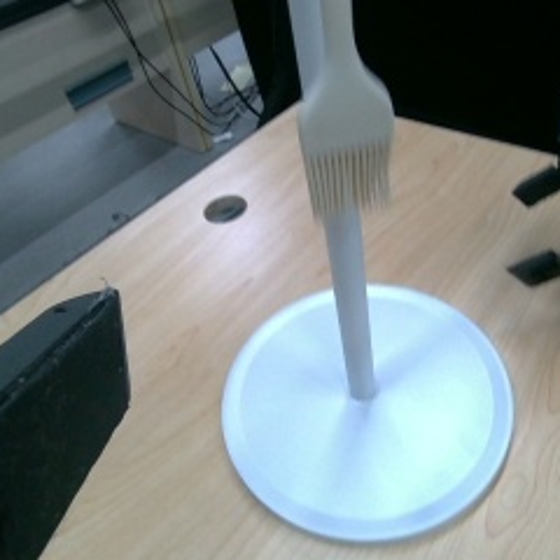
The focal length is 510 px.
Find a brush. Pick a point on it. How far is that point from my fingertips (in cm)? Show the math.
Where the fingertips would meet: pixel (347, 309), depth ≈ 11.2 cm
Brush: pixel (346, 110), depth ≈ 14.8 cm
Ahead = object depth − fingertip depth = 14.8 − 11.2 = 3.6 cm
Right of the fingertips ≈ 0.3 cm
Down from the fingertips ≈ -5.6 cm
Distance = √(ahead² + right² + down²) = √(3.6² + 0.3² + (-5.6)²) = 6.7 cm
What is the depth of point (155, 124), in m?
1.988
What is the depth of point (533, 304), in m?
0.411
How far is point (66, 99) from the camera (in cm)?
144.0
